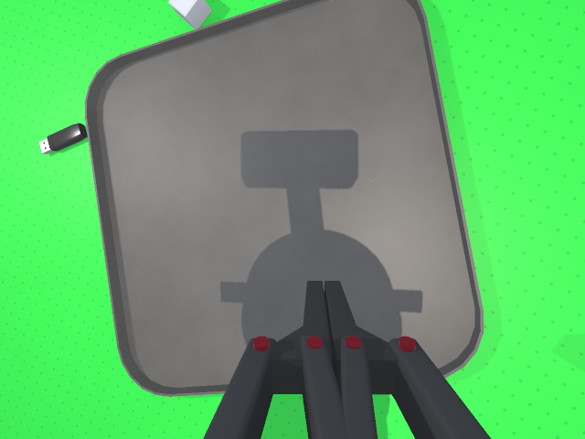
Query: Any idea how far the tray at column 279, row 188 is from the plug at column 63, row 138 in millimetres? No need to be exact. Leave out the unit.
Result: 213
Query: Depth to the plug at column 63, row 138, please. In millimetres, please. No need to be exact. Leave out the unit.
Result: 294
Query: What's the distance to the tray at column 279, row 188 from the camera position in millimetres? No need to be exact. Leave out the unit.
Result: 254
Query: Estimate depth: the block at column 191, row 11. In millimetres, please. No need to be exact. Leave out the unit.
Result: 256
